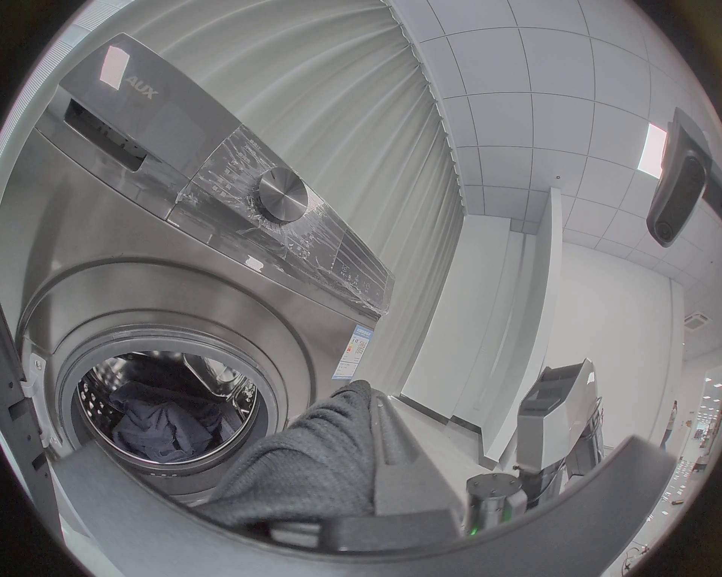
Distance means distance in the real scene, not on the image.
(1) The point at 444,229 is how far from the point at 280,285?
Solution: 87.9 inches
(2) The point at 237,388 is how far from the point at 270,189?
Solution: 22.3 inches
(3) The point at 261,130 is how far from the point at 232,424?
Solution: 36.0 inches
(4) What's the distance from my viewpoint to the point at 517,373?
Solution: 55.6 inches
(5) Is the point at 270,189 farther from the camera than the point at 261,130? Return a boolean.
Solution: false
